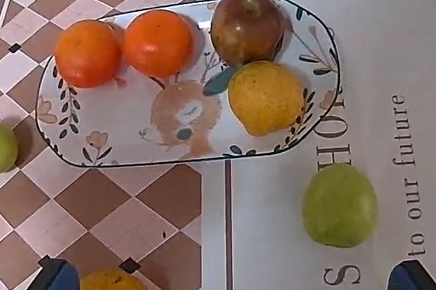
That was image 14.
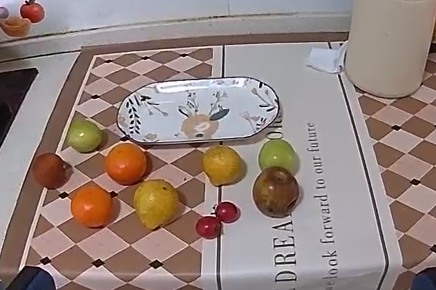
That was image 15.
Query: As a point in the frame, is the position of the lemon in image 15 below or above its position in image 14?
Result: below
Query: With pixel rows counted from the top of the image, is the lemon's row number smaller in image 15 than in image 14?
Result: no
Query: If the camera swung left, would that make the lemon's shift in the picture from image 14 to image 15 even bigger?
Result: no
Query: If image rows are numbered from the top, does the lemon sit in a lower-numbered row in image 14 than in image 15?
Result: yes
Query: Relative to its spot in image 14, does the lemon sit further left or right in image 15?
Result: left
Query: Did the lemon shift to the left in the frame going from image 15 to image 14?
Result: no
